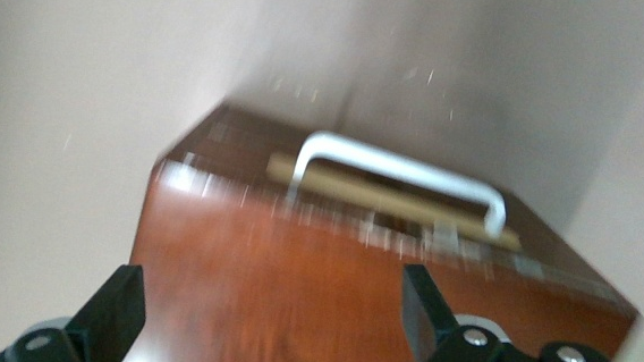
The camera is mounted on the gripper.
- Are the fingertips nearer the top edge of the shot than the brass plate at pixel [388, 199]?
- no
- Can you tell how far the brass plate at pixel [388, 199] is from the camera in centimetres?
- 33.1 cm
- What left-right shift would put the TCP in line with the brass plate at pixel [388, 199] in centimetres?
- 7.6 cm right
